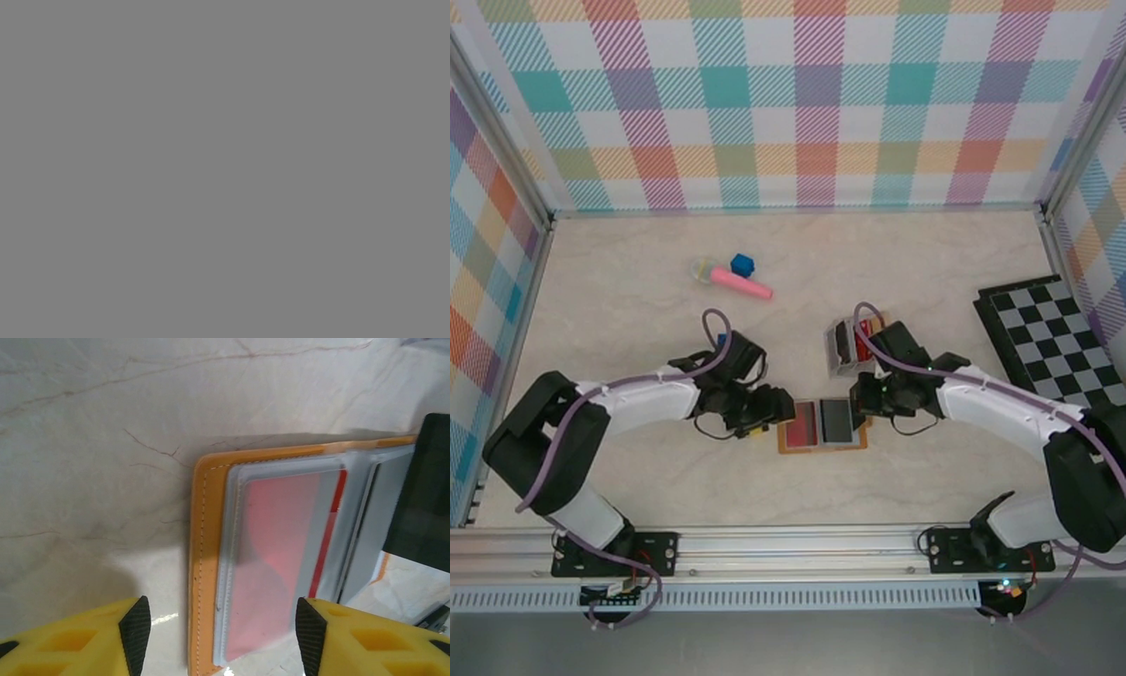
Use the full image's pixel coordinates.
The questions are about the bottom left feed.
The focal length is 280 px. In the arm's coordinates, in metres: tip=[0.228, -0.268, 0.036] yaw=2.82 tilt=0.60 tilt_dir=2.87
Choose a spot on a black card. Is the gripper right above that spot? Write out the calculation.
Black card: pixel (421, 494)
Spot straight below the gripper: (202, 589)
Offset right in the image ≈ 0.136 m
Offset up in the image ≈ 0.013 m
Image right, in the arm's axes = (cos(yaw), sin(yaw)) = (cos(2.82), sin(2.82)) = (-0.949, 0.316)
Image up, in the arm's axes = (-sin(yaw), cos(yaw)) = (-0.316, -0.949)
Move = offset right * image right + offset up * image up = 0.136 * (-0.949, 0.316) + 0.013 * (-0.316, -0.949) = (-0.133, 0.031) m
New position = tip + move = (0.228, -0.268) + (-0.133, 0.031) = (0.095, -0.237) m
Distance to move = sqrt((-0.133)^2 + 0.031^2) = 0.137 m
Lined up (within 0.02 m)? 0.137 >= 0.02, so no
